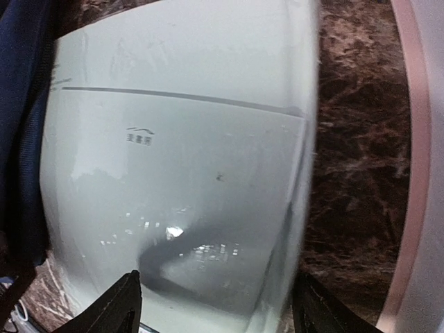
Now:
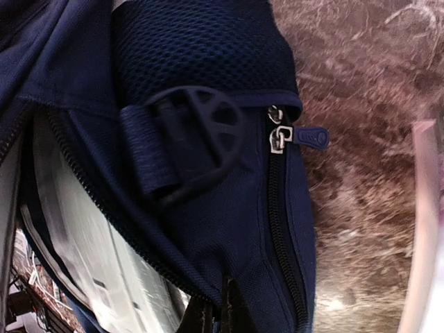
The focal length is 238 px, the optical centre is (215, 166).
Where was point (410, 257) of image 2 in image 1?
[402, 179]
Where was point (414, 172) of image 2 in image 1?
[390, 11]
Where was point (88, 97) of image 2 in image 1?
out of view
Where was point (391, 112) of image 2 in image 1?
out of view
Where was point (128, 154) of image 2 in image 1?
out of view
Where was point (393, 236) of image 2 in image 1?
[365, 129]
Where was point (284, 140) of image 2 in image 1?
out of view
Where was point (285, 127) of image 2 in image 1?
out of view
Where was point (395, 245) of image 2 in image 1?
[369, 149]
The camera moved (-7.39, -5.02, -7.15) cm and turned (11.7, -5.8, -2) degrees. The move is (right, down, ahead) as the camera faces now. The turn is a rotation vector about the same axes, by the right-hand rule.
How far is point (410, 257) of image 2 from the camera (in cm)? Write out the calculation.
Same point in image 1: (402, 179)
Lens distortion: too large to triangulate
Depth ≈ 13.4 cm
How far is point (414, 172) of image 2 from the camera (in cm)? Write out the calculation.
Same point in image 1: (390, 11)
Lens distortion: too large to triangulate
Depth ≈ 13.7 cm
